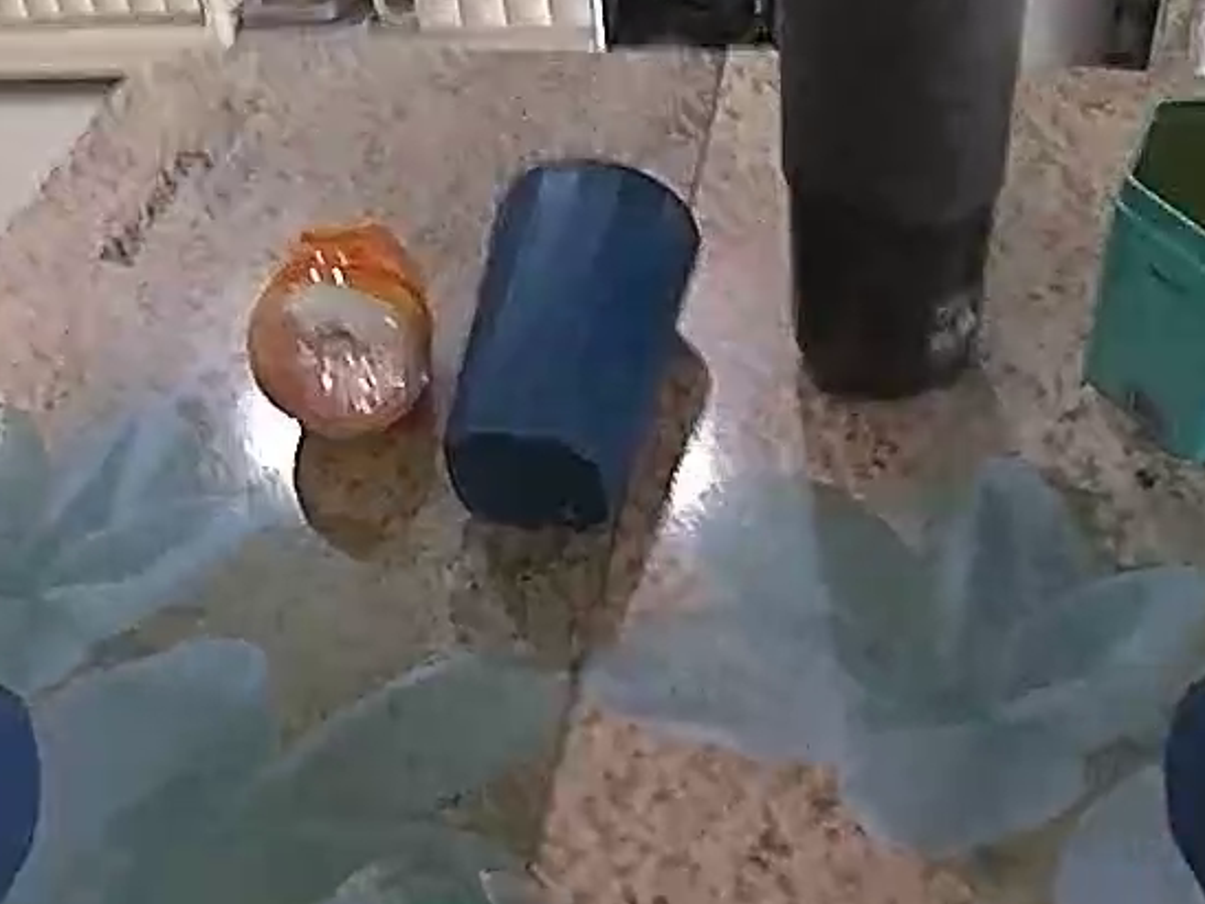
Prompt: Suppose the picture is shown in a mirror. Does the black tumbler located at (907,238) then appear on the left?
[A] yes
[B] no
Response: [A] yes

Prompt: If the picture were mirrored vertically, on which side of the blue cup would the black tumbler show up, right or left?
[A] left
[B] right
Response: [B] right

